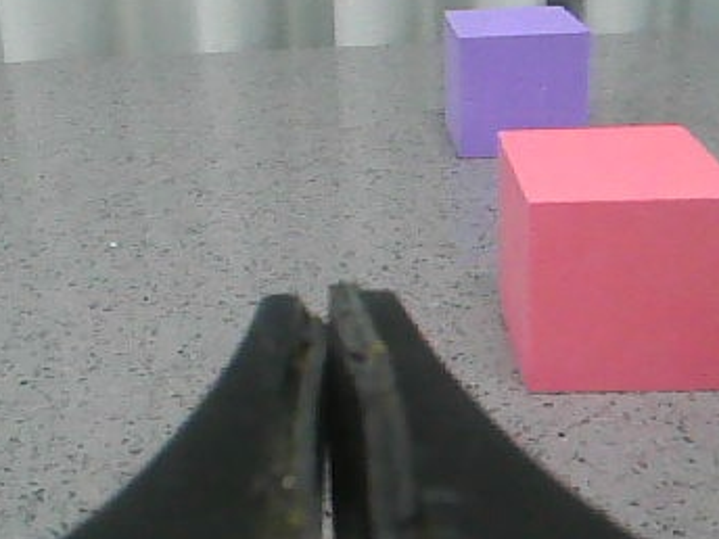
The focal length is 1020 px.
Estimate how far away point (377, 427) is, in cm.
8.7
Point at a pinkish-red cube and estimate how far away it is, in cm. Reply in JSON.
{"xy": [621, 220], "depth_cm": 28.1}
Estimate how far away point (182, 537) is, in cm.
7.0
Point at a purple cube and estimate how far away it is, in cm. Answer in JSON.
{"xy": [519, 59], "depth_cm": 47.1}
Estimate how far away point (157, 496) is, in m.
0.076
